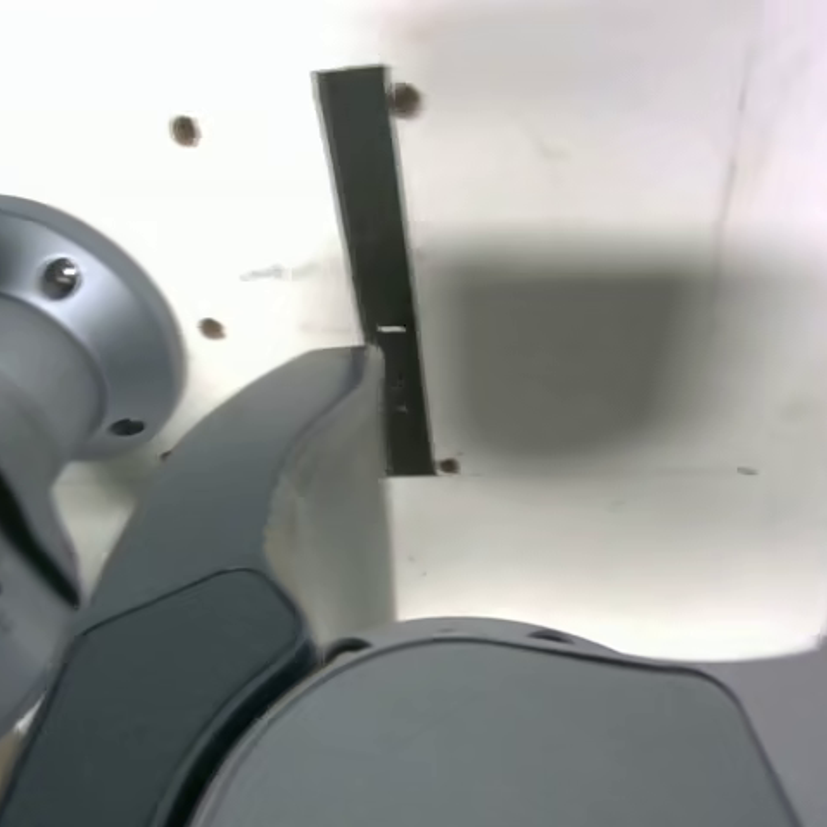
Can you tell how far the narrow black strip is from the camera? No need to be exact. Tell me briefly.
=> Depth: 0.18 meters.
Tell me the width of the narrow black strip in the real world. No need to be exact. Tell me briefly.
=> About 0.02 meters across.
